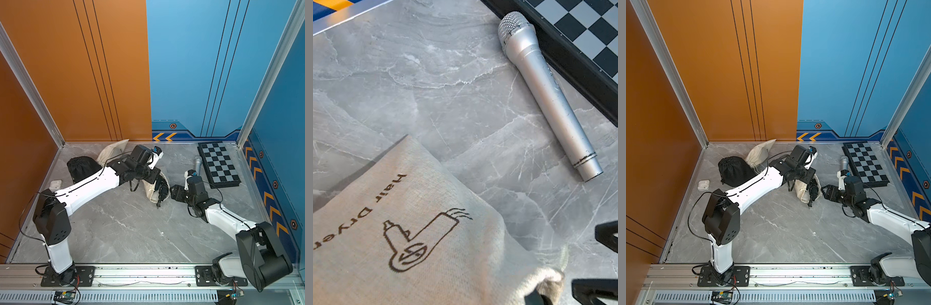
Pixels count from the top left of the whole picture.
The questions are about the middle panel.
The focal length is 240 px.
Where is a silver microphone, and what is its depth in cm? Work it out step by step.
Position in the image: (546, 97)
Endpoints: (506, 14), (588, 180)
Size in the image = √((588 - 506)² + (180 - 14)²) = 185 px
Actual size ≈ 23.0 cm
Depth = focal length · actual size / size in the image = 240 · 23.0 / 185 = 29.8 cm
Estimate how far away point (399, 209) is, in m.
0.198
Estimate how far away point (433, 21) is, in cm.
35.4
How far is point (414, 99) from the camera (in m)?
0.315
